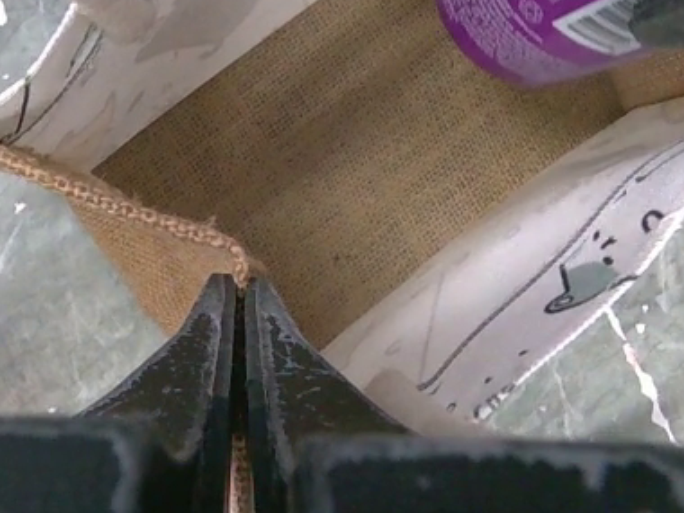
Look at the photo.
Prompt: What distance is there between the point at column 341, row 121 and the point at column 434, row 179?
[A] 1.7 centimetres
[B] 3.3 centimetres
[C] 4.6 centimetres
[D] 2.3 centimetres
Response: [C]

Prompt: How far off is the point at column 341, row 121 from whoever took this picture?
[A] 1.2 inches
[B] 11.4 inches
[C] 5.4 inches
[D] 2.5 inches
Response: [B]

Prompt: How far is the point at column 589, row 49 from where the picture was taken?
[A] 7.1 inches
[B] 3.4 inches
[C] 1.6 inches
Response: [A]

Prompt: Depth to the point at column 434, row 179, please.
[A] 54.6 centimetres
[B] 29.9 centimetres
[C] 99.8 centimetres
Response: [B]

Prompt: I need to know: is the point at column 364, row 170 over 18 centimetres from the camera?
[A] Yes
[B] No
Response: [A]

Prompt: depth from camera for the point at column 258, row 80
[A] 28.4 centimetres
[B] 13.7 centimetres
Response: [A]

